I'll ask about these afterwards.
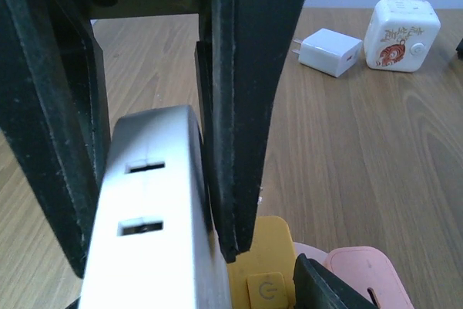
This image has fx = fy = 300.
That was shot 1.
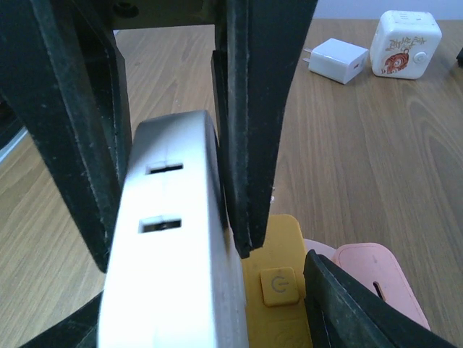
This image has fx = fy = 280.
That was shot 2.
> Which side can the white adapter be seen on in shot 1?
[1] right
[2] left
1
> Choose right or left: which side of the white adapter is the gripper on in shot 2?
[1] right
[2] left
2
